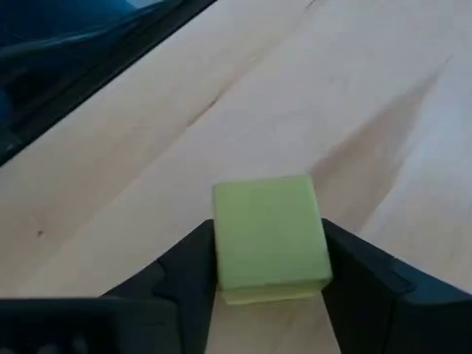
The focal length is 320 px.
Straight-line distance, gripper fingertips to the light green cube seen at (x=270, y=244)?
It measures 2.2 cm.
